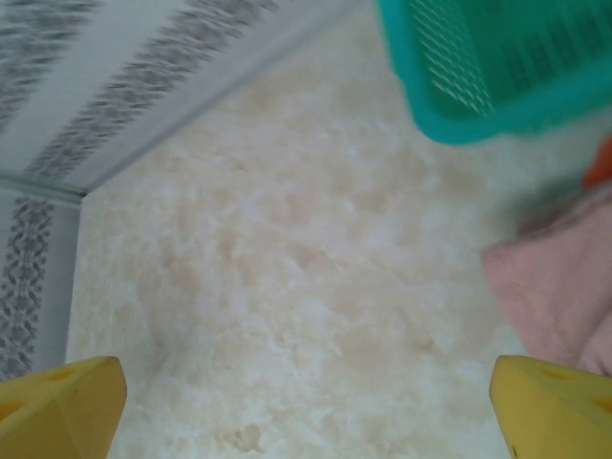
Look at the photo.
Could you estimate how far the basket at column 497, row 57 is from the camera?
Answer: Maybe 28 centimeters.
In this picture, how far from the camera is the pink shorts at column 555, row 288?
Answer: 20 centimeters from the camera.
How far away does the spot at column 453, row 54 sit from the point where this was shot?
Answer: Roughly 25 centimeters from the viewpoint.
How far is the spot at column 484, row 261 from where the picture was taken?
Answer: The depth is 22 centimeters.
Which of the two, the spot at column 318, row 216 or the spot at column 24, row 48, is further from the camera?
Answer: Looks like the spot at column 24, row 48.
